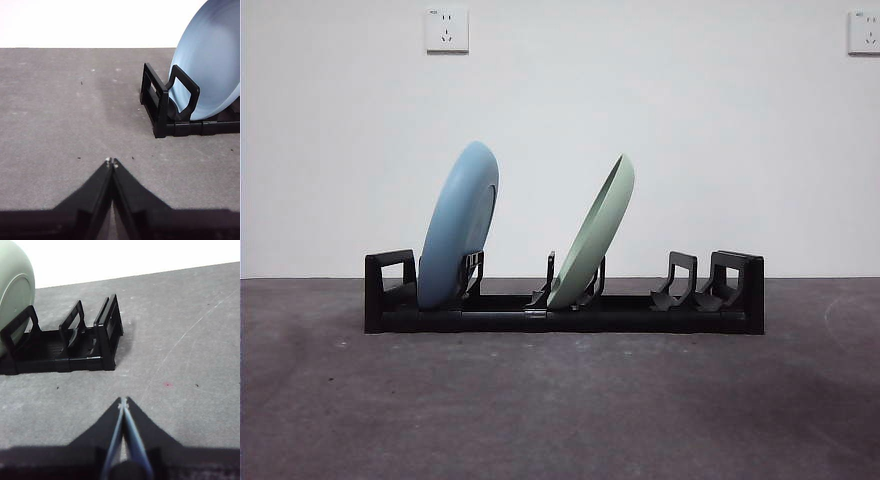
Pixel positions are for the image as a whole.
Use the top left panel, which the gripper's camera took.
Point 12,181 sits 26 cm from the camera.
Seen from the camera, the blue plate located at 221,57 lies at a depth of 35 cm.
Looking at point 131,203 and point 66,38, what sits nearer the lens is point 131,203.
From where the picture was taken, point 69,11 is about 68 cm away.
Looking at point 212,69 and point 145,186, the camera sits closer to point 145,186.
From where the picture was taken, point 20,15 is about 66 cm away.
